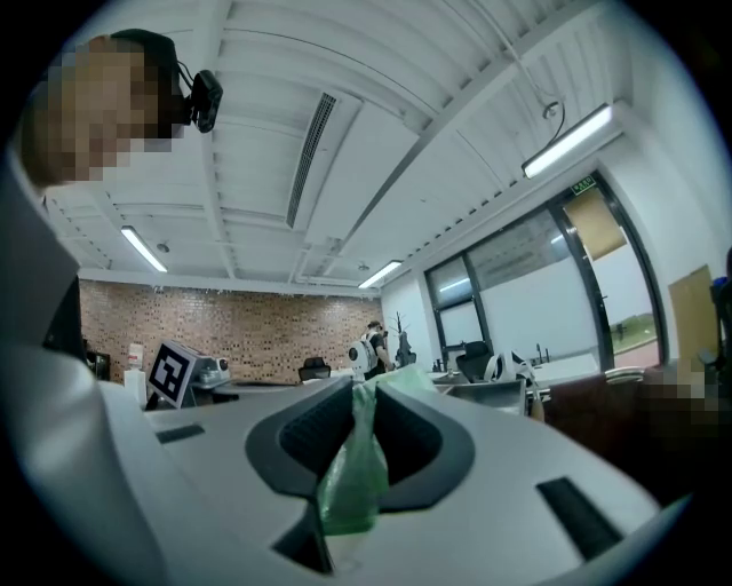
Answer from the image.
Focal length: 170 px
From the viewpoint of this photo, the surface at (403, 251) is 341.8 cm away.
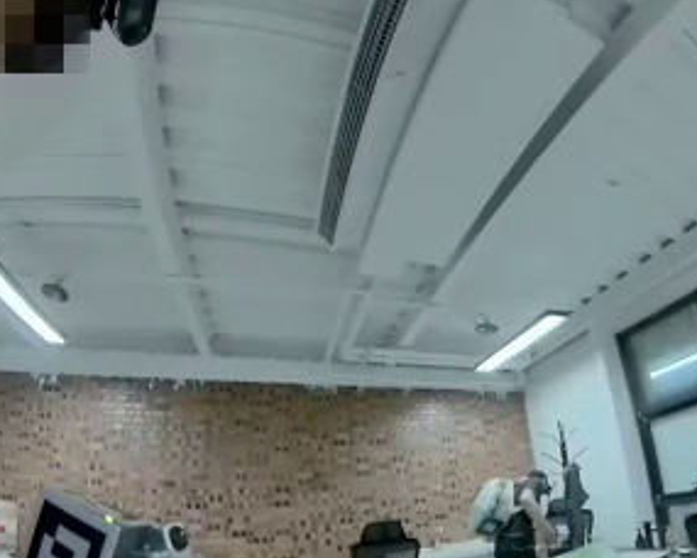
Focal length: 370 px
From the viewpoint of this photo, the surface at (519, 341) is 286.8 cm away.
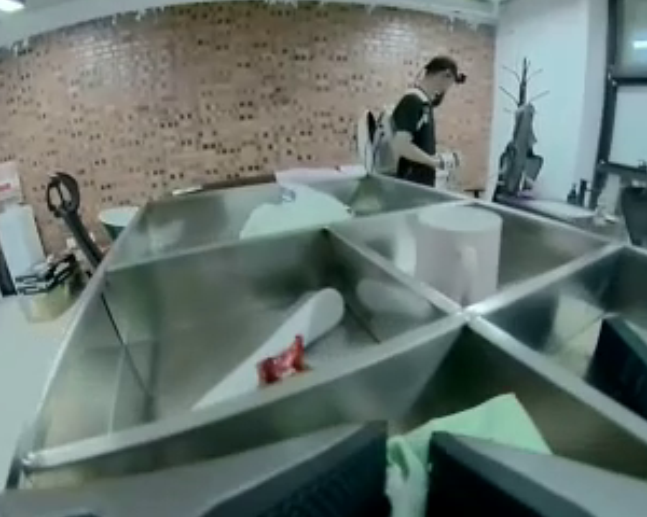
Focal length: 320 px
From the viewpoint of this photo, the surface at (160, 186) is 371.2 cm away.
